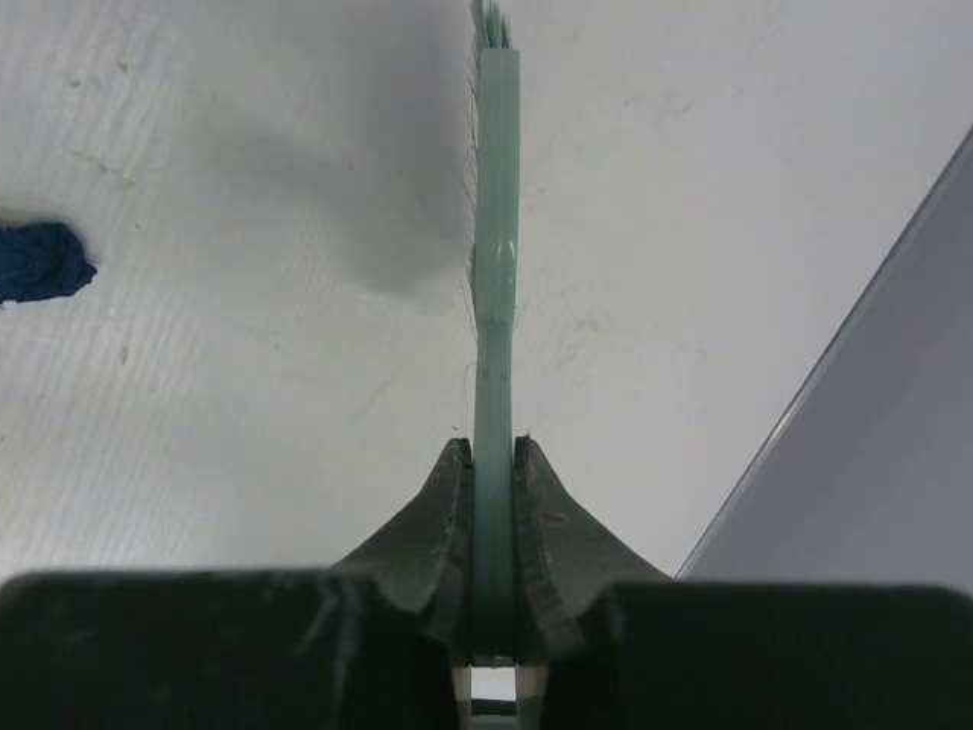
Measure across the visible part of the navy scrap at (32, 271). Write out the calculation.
True size ~ 2.8 cm
Edges: (26, 223), (36, 301)
Apparent size = sqrt((36 - 26)**2 + (301 - 223)**2) = 79 px
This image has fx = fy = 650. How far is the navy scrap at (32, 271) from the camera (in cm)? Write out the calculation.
Depth = focal length * true size / apparent size = 650 * 2.8 / 79 = 23.0 cm
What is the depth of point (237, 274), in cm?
27.2
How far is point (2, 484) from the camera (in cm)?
26.9
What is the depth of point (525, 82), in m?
0.284
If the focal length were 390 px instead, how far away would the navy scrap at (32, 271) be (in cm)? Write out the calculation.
Depth = focal length * true size / apparent size = 390 * 2.8 / 79 = 13.8 cm
